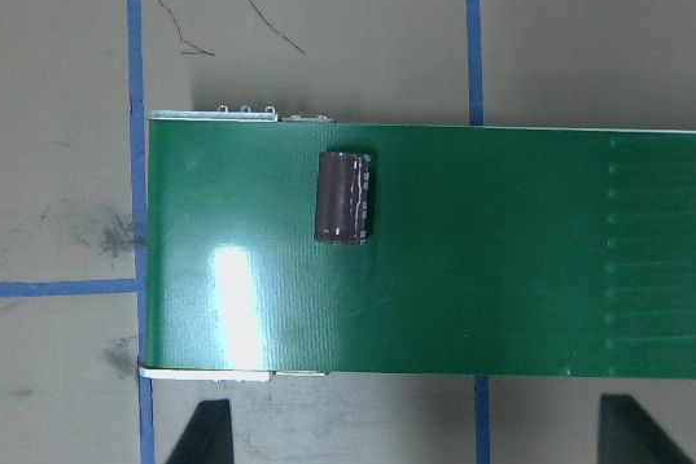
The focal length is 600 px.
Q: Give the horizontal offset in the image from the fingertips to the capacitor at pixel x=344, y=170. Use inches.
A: left: 0.9
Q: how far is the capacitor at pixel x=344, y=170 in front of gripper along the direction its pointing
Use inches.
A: 7.7
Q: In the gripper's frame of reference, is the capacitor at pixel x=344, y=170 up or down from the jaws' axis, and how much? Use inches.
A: up: 2.0
